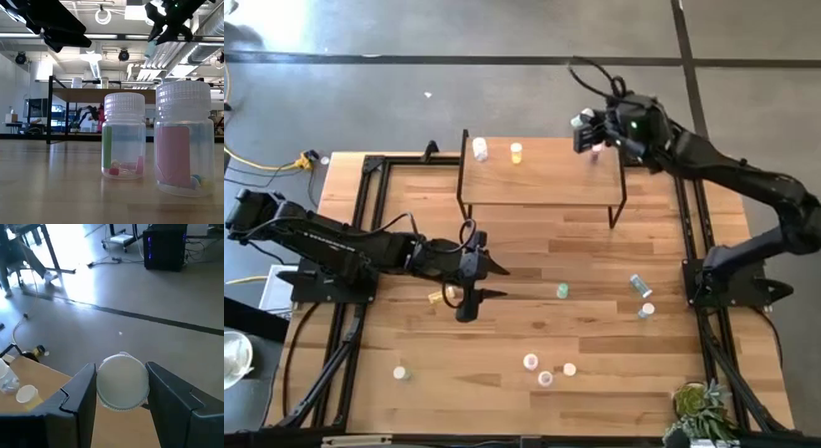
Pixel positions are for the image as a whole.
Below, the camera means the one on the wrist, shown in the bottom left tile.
Please give distance of the white-capped bottle at (122, 382) from point (203, 353).

Approximately 1.66 metres.

Which is nearer in depth, the white-capped bottle at (122, 382) or point (65, 266)?

Looks like the white-capped bottle at (122, 382).

How far does point (165, 286) sit from point (65, 266)?

Around 1.70 metres.

Say the depth of point (82, 363).

It's about 1.68 metres away.

Guess how far point (203, 353) is from the lens.

Estimated at 1.59 metres.

Camera-to-point (207, 398) range?

Roughly 0.07 metres.

What depth does the camera see point (165, 286) at?

It's about 2.39 metres away.

Distance from point (82, 363) to point (207, 398)?

Approximately 1.65 metres.

